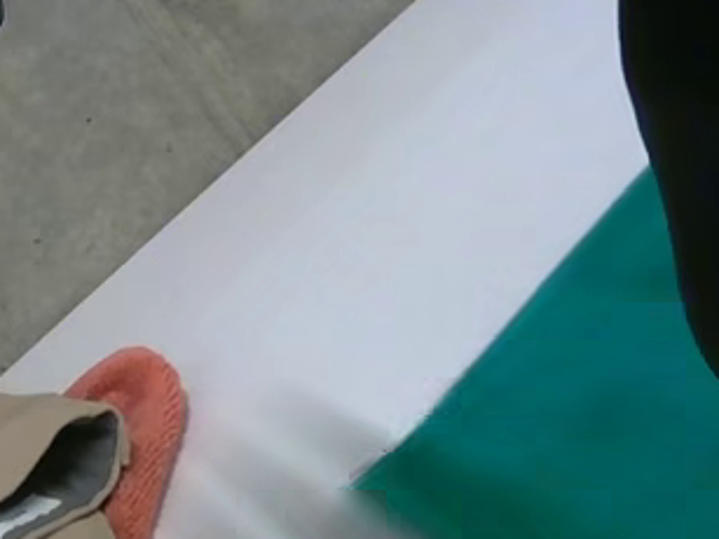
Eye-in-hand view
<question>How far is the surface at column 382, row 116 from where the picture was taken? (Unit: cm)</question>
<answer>Depth: 53.0 centimeters.</answer>
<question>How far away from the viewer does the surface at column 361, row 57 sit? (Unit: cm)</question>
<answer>66.6 centimeters from the camera.</answer>
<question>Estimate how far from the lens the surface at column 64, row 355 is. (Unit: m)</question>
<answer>Close to 0.536 meters.</answer>
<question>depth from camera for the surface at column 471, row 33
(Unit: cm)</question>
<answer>I'd say 55.5 centimeters.</answer>
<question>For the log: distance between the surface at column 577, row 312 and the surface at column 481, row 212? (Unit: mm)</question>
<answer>Just about 91 millimeters.</answer>
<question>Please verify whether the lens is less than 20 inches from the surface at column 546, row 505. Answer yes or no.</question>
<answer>yes</answer>
